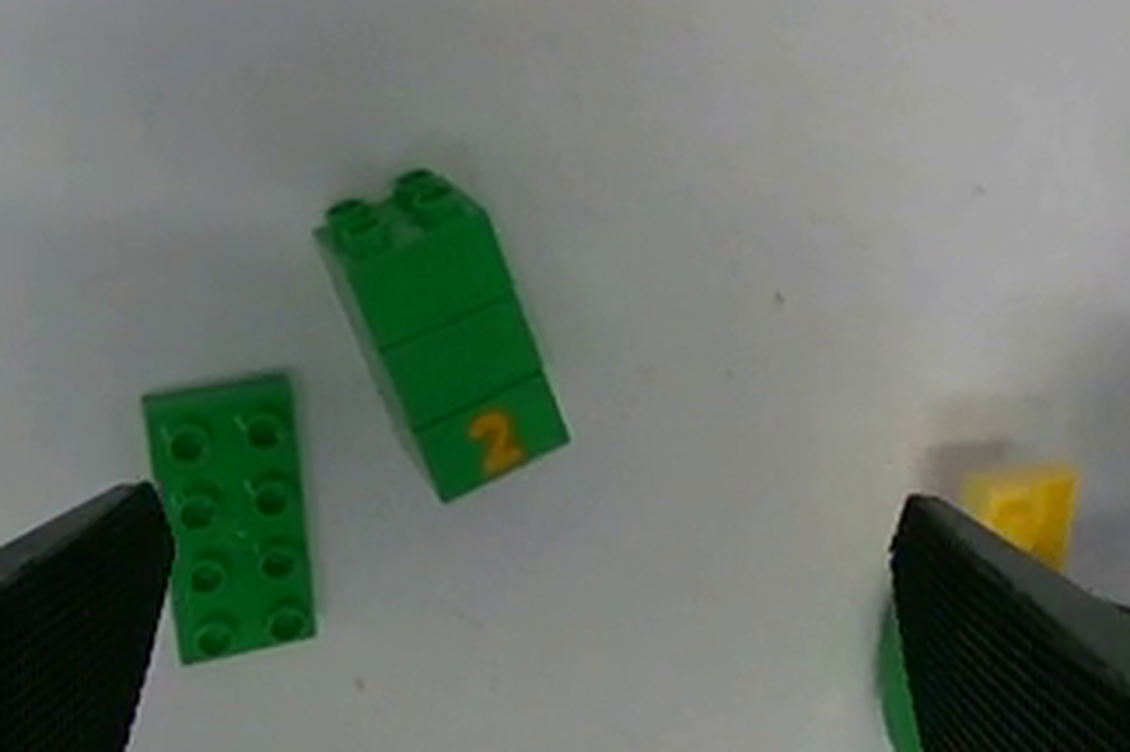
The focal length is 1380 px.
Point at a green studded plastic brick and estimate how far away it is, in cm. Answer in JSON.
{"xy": [222, 442], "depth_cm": 29.2}
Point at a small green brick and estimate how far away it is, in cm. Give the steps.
Location: (509, 428)
Endpoints: (425, 468), (559, 407)
Apparent size = √((559 - 425)² + (468 - 407)²) = 147 px
True size ≈ 3.1 cm
Depth = focal length · true size / apparent size = 1380 · 3.1 / 147 = 29.1 cm
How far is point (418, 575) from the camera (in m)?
0.332
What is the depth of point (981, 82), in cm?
35.0
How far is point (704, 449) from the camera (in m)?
0.353
